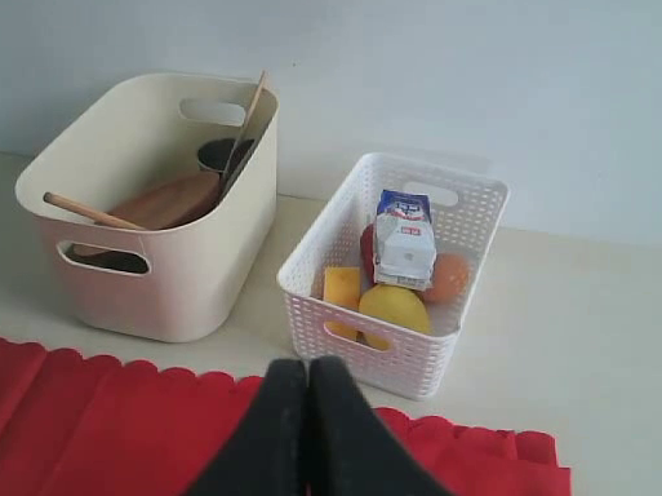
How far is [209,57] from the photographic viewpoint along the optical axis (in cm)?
64.5

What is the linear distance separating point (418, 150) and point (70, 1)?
1.279 ft

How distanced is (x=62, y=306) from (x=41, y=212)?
0.15 m

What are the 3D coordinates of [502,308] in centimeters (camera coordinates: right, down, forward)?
(16.0, 5.6, 61.1)

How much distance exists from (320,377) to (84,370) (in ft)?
1.61

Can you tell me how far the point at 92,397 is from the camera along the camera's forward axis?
0.52 metres

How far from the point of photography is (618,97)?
1.882ft

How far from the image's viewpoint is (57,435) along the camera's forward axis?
0.50 meters

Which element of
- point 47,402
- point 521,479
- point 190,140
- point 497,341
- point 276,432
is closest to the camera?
point 276,432

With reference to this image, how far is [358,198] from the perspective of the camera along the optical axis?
639 mm

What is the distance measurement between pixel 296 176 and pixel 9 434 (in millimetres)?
383

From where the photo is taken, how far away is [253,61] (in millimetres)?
635

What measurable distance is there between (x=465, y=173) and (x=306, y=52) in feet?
0.63

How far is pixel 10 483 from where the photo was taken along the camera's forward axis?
467 mm

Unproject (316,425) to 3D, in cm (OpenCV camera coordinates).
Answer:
(-0.2, 2.6, 9.6)

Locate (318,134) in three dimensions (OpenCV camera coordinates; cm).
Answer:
(-1.4, -12.1, 67.6)

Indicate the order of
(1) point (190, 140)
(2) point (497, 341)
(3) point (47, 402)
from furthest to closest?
(1) point (190, 140) > (2) point (497, 341) > (3) point (47, 402)

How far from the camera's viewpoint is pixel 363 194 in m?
0.65

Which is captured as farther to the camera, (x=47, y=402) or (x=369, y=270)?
(x=369, y=270)

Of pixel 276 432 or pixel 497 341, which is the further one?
pixel 497 341

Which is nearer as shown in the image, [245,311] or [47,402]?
[47,402]

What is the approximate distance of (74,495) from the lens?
18.19 inches

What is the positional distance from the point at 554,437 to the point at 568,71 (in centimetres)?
30.7
